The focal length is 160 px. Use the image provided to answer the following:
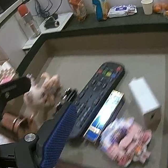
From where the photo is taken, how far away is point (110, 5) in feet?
3.484

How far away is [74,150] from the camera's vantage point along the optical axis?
220mm

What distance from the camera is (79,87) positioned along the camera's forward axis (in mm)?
289

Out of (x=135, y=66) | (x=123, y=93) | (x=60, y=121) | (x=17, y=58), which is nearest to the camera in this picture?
(x=60, y=121)

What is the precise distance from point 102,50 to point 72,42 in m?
0.070

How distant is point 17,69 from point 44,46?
3.66 inches

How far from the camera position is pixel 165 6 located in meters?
0.820

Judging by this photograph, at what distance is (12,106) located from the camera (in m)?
0.297

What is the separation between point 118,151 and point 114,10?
102.7 centimetres

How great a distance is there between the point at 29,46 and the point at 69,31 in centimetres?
89.7

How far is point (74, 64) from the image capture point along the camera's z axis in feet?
1.100

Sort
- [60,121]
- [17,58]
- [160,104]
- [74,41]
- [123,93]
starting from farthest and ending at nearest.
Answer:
[17,58] > [74,41] > [123,93] > [160,104] > [60,121]

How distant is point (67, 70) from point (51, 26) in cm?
91.2

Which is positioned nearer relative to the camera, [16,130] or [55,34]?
[16,130]

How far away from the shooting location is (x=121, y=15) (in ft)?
3.172

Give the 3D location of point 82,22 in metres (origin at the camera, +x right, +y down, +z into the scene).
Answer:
(-0.025, -0.434, 1.109)

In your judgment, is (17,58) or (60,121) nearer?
(60,121)

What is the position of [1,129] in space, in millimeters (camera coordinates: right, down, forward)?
(-138, 76, 236)

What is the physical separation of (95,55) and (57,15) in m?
1.033

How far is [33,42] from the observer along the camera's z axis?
1124 millimetres

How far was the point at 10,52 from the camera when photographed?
3.449 ft

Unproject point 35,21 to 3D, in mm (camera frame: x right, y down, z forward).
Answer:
(-390, -447, 1127)

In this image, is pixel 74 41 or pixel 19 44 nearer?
pixel 74 41
